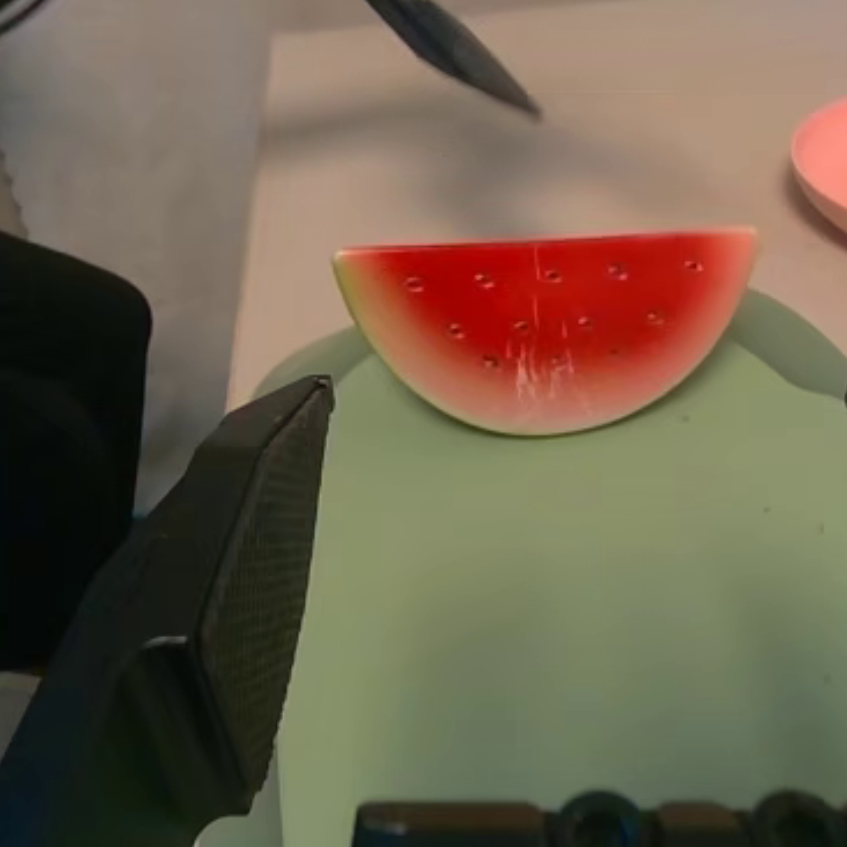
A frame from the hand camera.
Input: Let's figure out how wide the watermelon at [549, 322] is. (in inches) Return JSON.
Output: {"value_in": 2.5}
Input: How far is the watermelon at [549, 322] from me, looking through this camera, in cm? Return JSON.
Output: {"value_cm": 29.8}
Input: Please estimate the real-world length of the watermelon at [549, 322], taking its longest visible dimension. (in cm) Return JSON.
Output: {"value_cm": 11.8}
